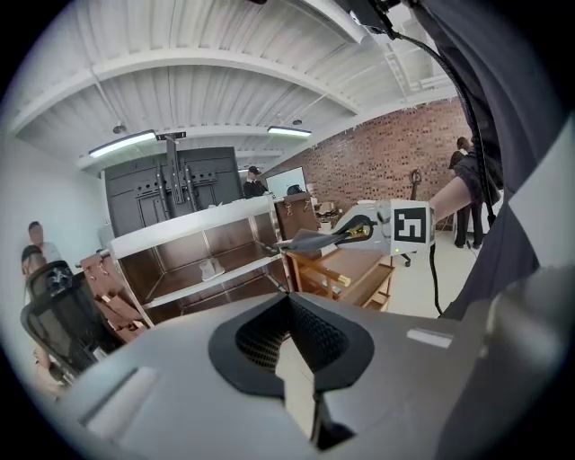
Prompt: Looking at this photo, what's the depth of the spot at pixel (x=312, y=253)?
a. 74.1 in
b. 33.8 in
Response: b

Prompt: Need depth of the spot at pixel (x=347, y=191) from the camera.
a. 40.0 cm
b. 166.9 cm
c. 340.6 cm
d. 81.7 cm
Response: c

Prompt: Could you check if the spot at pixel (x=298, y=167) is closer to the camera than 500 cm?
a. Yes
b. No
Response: a

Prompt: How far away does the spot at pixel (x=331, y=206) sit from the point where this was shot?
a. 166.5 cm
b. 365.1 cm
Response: b

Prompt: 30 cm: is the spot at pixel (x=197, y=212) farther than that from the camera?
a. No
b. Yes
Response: b

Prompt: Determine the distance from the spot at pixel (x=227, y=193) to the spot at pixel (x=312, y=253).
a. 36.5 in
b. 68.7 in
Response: a

